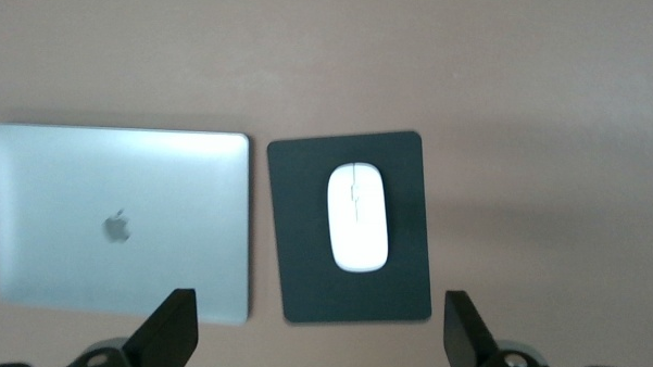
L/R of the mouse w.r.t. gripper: right
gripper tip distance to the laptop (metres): 0.389
